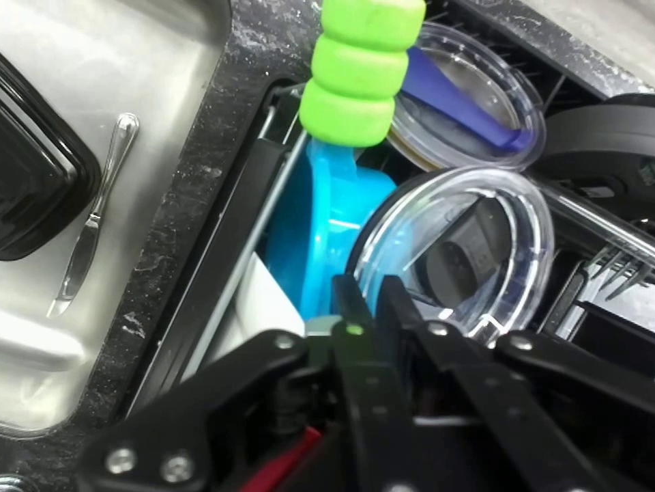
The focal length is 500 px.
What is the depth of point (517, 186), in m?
0.18
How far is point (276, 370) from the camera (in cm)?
11.1
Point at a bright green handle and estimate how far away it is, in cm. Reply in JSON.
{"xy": [353, 88], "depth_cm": 18.7}
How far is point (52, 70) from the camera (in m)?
0.47
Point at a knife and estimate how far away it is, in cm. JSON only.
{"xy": [97, 211], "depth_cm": 51.4}
